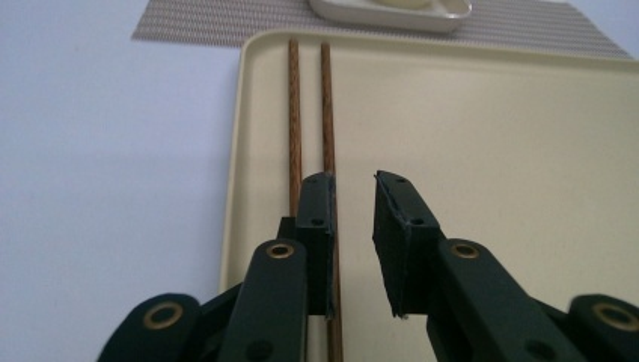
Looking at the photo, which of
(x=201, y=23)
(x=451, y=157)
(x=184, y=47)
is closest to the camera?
(x=451, y=157)

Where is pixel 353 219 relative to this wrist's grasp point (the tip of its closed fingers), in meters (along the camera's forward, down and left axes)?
(0.042, 0.011, -0.006)

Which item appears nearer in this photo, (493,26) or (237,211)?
(237,211)

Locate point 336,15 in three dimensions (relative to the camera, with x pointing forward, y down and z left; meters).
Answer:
(0.269, -0.136, -0.013)

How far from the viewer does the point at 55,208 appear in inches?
5.43

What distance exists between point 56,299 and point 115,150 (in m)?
0.074

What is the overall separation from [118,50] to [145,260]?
154 mm

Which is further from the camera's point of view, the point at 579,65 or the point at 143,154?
the point at 579,65

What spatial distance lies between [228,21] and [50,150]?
0.156 meters

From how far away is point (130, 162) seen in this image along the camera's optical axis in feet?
0.519

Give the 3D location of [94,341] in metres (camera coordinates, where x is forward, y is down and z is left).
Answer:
(0.110, 0.055, 0.077)

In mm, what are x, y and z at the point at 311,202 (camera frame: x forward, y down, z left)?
(86, 6, 2)

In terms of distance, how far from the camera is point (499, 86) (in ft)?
0.805

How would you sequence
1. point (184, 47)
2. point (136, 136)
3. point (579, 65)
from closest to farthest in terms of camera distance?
point (136, 136) < point (184, 47) < point (579, 65)

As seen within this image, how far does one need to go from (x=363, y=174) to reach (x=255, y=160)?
0.057 metres

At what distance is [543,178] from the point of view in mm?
192

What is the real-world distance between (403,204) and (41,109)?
19.5 centimetres

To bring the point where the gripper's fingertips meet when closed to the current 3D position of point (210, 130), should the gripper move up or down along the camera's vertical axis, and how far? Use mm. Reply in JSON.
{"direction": "up", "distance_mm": 35}

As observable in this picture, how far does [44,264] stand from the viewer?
0.405 ft

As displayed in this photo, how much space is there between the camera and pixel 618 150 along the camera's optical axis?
219 millimetres

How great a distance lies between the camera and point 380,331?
127 millimetres

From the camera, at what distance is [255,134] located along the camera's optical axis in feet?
0.589

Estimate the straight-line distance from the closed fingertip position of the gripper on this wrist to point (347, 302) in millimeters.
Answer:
46

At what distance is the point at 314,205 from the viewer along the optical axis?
84 mm

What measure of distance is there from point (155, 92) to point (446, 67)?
20.6 centimetres

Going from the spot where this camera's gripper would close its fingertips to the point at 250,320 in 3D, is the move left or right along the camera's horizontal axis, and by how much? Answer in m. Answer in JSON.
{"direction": "left", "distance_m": 0.021}

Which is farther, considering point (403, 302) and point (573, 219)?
point (573, 219)
